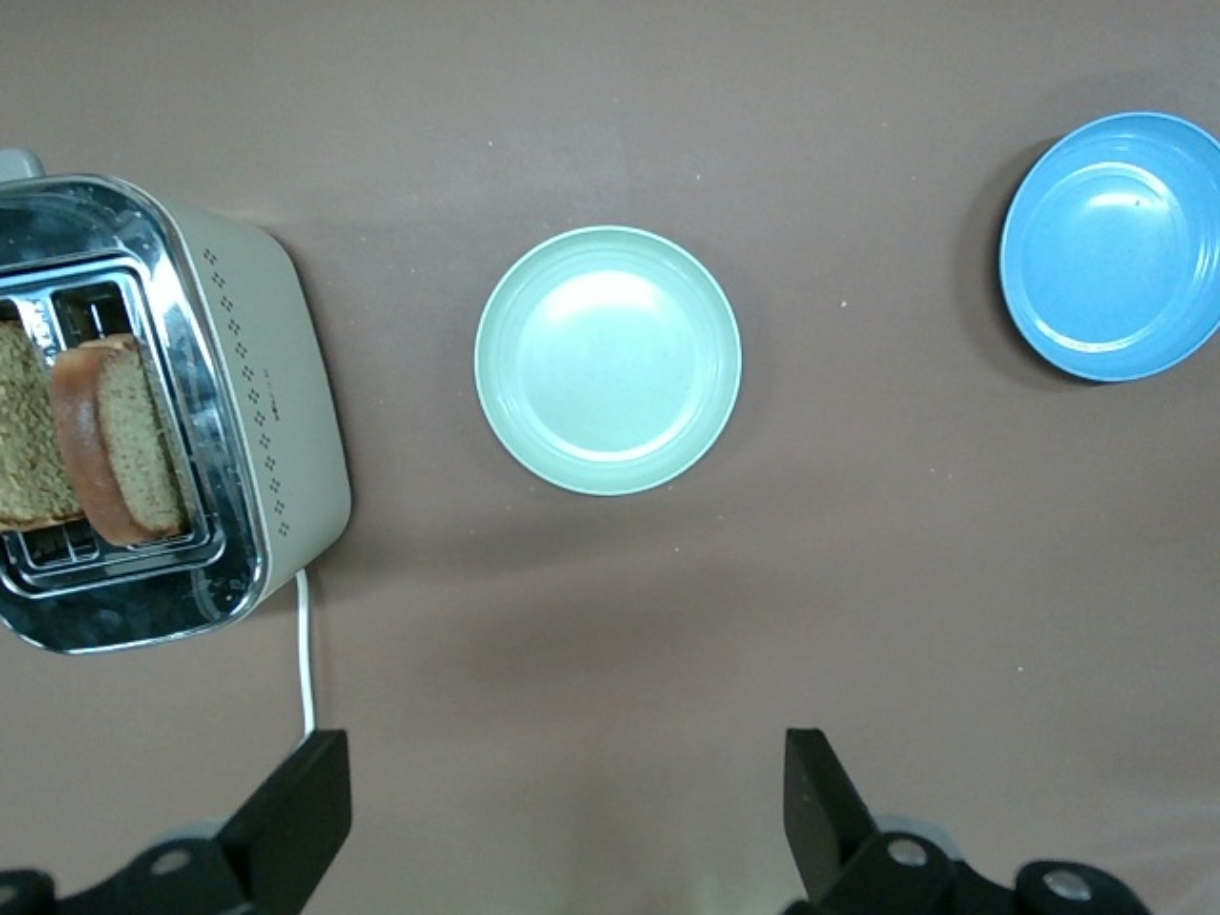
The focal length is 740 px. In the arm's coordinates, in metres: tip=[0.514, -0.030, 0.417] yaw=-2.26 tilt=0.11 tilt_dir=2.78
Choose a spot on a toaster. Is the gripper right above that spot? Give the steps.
Toaster: at (103, 258)
Where the gripper would land: (583, 442)
Offset right in the image ≈ -0.237 m
Offset up in the image ≈ 0.129 m
Image right, in the arm's axes = (cos(yaw), sin(yaw)) = (cos(-2.26), sin(-2.26)) = (-0.636, -0.772)
Image up, in the arm's axes = (-sin(yaw), cos(yaw)) = (0.772, -0.636)
Move = offset right × image right + offset up × image up = -0.237 × (-0.636, -0.772) + 0.129 × (0.772, -0.636) = (0.250, 0.101) m
Target = tip + move = (0.514, -0.030) + (0.250, 0.101) = (0.764, 0.071) m
Distance to move = √(0.250² + 0.101²) = 0.270 m
Lined up (within 0.02 m)? 0.270 ≥ 0.02, so no
